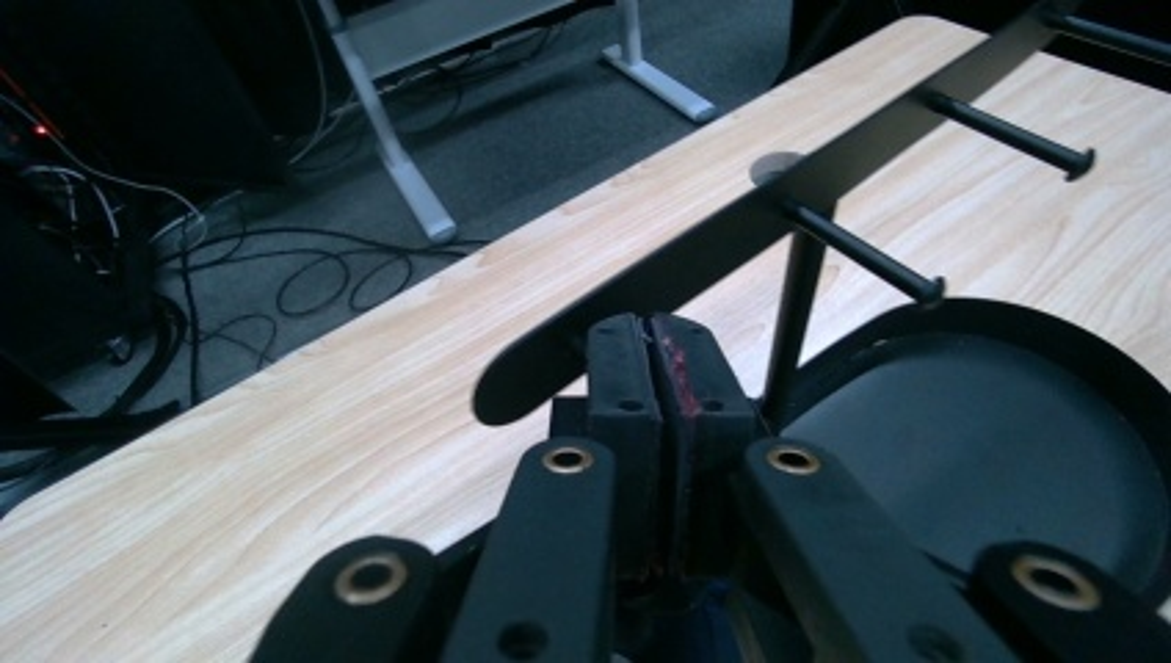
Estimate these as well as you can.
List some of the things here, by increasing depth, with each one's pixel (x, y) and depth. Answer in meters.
1. black cable: [40, 435], 1.012 m
2. black cable: [169, 324], 1.306 m
3. white metal table leg: [407, 178], 1.462 m
4. white metal table leg: [628, 56], 1.652 m

